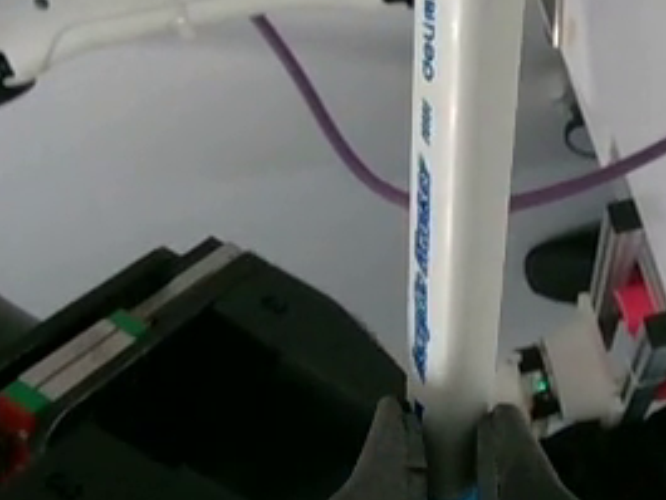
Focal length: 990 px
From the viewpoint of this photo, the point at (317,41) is 114.1 cm away.
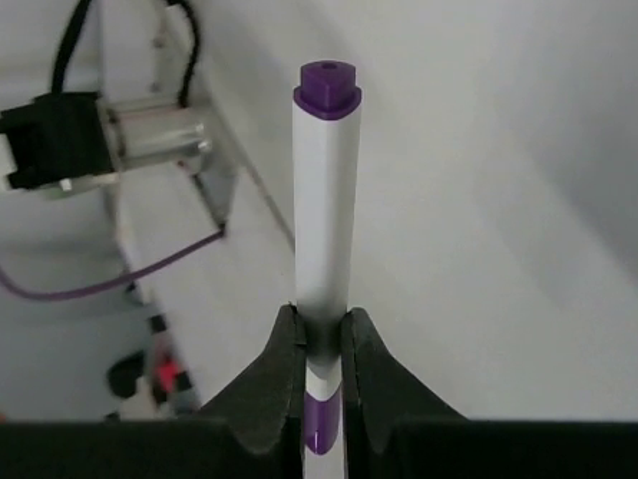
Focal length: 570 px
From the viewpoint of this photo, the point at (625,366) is 22.5 cm away.
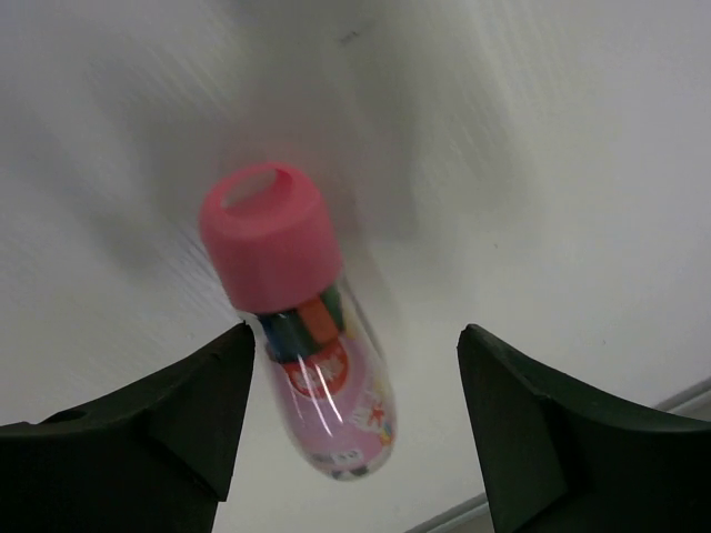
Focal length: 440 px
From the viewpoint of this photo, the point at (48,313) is 17.5 cm away.
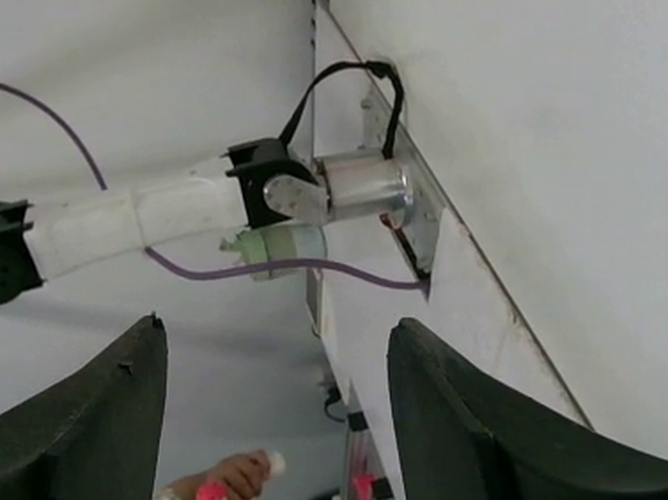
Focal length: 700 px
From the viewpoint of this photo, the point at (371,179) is 66.2 cm away.
